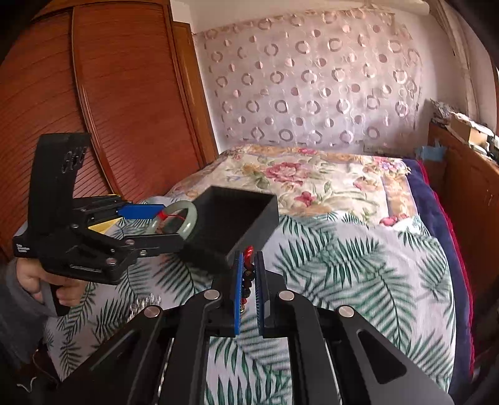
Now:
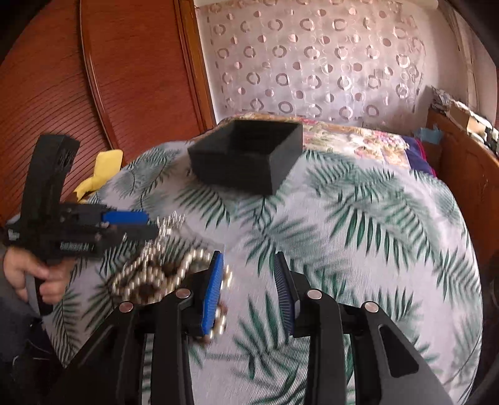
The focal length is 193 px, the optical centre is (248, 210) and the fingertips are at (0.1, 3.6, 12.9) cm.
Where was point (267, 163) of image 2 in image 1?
[226, 259]
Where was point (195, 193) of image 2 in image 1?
[172, 270]
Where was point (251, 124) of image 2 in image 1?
[228, 192]
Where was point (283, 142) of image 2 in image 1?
[255, 220]
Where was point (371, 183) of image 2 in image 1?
[347, 261]
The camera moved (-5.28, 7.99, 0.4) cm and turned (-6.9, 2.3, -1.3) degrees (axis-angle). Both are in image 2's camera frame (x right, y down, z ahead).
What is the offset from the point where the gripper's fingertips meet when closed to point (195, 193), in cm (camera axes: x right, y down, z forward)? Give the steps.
Same point in image 1: (172, 270)
Lens distortion: too large to triangulate
Estimated depth ~ 26.5 cm
Right of the camera ~ -7.6 cm
Down from the camera ~ -2.3 cm
From the fingertips = (right, down, depth) - fingertips = (-7.6, -2.3, 26.5) - (0.1, 3.6, 12.9) = (-7.7, -5.9, 13.6) cm
Between the fingers? no
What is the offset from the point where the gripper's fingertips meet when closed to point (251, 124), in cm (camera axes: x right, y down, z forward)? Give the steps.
Same point in image 1: (228, 192)
Lens distortion: too large to triangulate
Estimated depth ~ 30.8 cm
Right of the camera ~ 0.4 cm
Down from the camera ~ -14.8 cm
From the fingertips = (right, down, depth) - fingertips = (0.4, -14.8, 30.8) - (0.1, 3.6, 12.9) = (0.3, -18.4, 17.9) cm
Between the fingers? no
